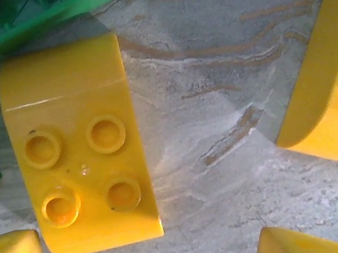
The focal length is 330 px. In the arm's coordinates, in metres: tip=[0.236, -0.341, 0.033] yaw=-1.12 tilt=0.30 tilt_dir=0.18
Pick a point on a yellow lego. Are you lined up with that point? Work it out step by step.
Yellow lego: pixel (81, 144)
Going straight down, the gripper lands at: (148, 246)
Offset right in the picture: about -0.017 m
Offset up in the picture: about 0.031 m
Picture right, in the arm's axes = (cos(yaw), sin(yaw)) = (cos(-1.12), sin(-1.12)) = (0.436, -0.900)
Picture up, in the arm's axes = (-sin(yaw), cos(yaw)) = (0.900, 0.436)
Move = offset right * picture right + offset up * picture up = -0.017 * (0.436, -0.900) + 0.031 * (0.900, 0.436) = (0.020, 0.029) m
Goal = tip + move = (0.236, -0.341) + (0.020, 0.029) = (0.256, -0.312) m
Length of the move = sqrt(0.020^2 + 0.029^2) = 0.035 m
Lined up (within 0.02 m)? 0.035 >= 0.02, so no
